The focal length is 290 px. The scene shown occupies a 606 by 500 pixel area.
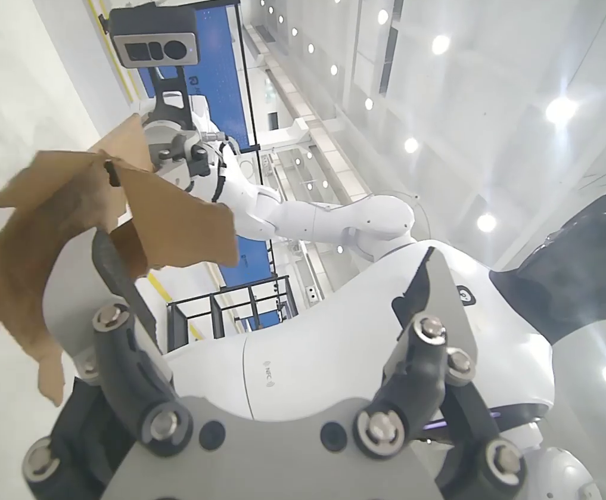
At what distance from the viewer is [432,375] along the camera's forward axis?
0.07 metres

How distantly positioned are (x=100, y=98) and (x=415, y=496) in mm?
2655

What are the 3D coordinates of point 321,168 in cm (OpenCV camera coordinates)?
(44.4, -196.5, 685.6)

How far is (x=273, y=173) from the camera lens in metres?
6.87

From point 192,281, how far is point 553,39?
16.520ft

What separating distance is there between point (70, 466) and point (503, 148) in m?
5.02

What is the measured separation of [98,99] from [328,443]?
2586 mm

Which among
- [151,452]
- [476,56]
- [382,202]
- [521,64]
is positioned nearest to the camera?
[151,452]

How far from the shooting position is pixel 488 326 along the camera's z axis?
0.39m

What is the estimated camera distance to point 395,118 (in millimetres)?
5300

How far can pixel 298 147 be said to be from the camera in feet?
22.93

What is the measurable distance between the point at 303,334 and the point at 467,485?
1.390 feet

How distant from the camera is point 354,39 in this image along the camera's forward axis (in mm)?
5329

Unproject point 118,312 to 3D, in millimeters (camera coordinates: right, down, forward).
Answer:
(-51, 18, 75)

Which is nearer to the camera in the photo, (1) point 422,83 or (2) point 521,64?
(2) point 521,64

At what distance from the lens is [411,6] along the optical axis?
4.23m

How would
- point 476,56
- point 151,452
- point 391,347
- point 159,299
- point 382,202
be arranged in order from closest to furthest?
point 151,452, point 391,347, point 382,202, point 159,299, point 476,56

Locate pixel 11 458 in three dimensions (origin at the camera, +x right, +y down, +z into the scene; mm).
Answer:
(-253, 185, 210)

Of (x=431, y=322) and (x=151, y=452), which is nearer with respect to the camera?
(x=151, y=452)

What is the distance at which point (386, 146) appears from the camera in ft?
18.70

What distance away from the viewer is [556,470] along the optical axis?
33.5 centimetres

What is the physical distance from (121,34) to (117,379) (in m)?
0.24

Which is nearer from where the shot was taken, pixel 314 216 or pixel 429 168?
pixel 314 216
